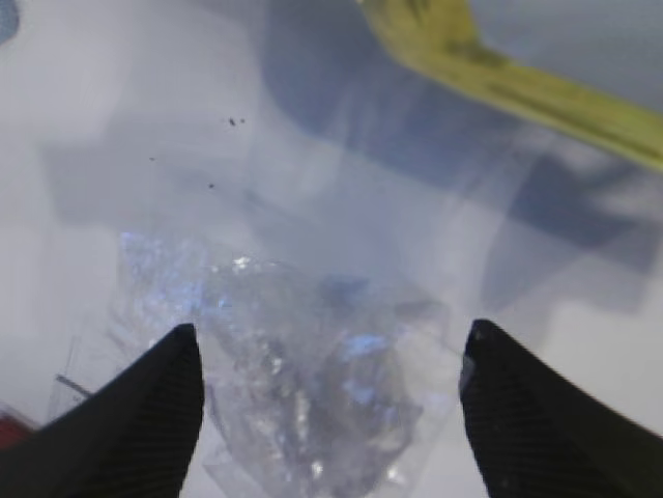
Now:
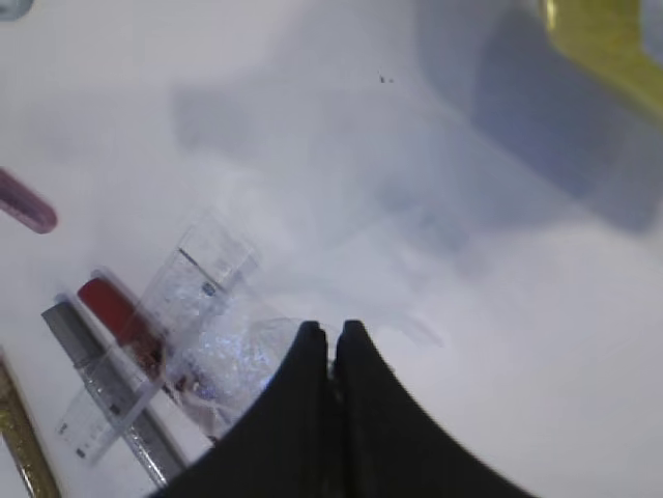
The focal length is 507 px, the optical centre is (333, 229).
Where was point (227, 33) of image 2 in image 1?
[31, 111]
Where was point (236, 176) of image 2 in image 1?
[104, 270]
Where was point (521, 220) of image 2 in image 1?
[437, 249]
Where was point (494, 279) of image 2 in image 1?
[429, 322]
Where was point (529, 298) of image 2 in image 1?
hidden
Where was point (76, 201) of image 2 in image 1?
out of view
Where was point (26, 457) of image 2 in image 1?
out of view
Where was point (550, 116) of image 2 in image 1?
[430, 121]
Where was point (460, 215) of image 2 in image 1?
[366, 258]
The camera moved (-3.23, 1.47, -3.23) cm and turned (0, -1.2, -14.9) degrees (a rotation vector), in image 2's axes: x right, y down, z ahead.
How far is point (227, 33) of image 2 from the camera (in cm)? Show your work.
Same point in image 1: (31, 111)
Lens distortion: small
Without the rotation = (31, 111) rotated by (0, 1.2, 14.9) degrees = (85, 41)
Disparity in x = 85 - 227 = -142 px
Pixels from centre = 85 - 333 = -248 px
Depth = (focal length · move right - pixels from centre · move ahead) / disparity = (507 · (-3.23) - (-248) · (-3.23)) / (-142) = (-1637.61 - 801.04) / (-142) = -2438.65 / (-142) = 17.2 cm
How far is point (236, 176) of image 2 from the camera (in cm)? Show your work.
Same point in image 1: (104, 270)
Lens distortion: small
Without the rotation = (104, 270) rotated by (0, 1.2, 14.9) degrees = (114, 211)
Disparity in x = 114 - 236 = -122 px
Pixels from centre = 114 - 333 = -219 px
Depth = (focal length · move right - pixels from centre · move ahead) / disparity = (507 · (-3.23) - (-219) · (-3.23)) / (-122) = (-1637.61 - 707.37) / (-122) = -2344.98 / (-122) = 19.2 cm
